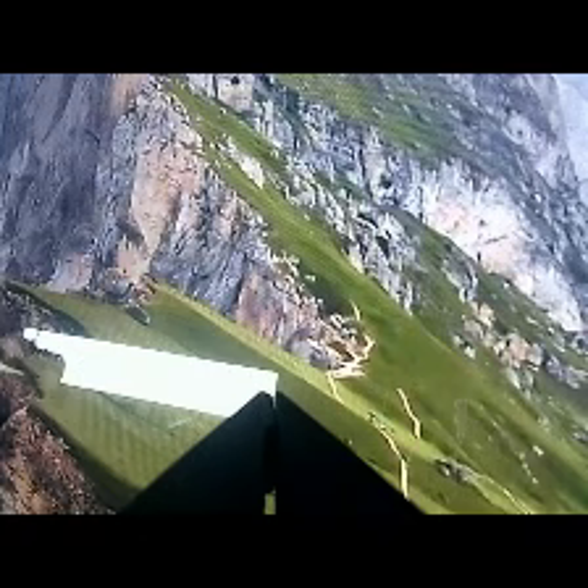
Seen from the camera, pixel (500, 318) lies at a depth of 14 in.
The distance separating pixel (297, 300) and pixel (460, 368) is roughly 4 in.
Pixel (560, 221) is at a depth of 14 in.
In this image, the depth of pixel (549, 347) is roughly 14 in.
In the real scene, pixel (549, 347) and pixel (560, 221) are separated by 3 in, point to point.
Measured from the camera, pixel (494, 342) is 14 in away.
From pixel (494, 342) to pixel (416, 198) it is 4 in.
